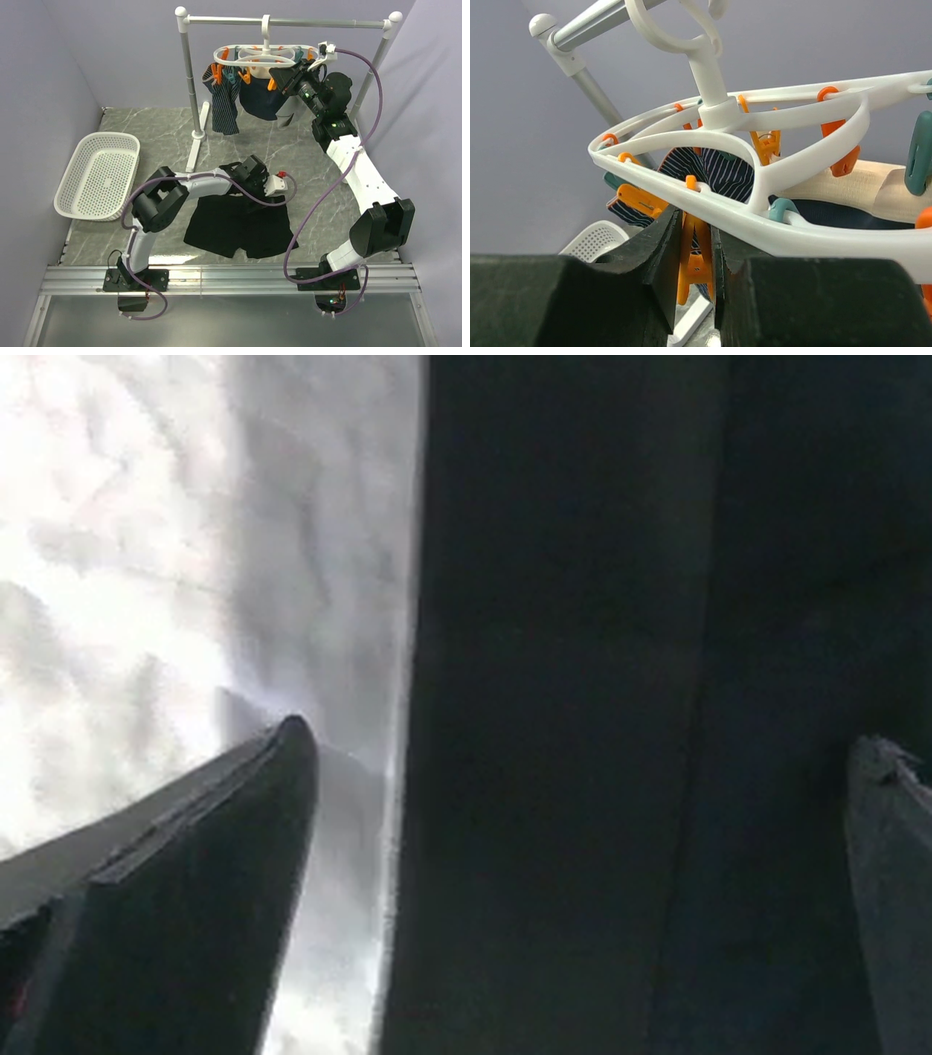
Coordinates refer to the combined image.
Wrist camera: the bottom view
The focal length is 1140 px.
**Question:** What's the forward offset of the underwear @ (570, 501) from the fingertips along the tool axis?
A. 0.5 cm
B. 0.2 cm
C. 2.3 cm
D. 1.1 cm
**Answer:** C. 2.3 cm

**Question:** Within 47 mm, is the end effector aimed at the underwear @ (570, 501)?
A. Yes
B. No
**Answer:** A. Yes

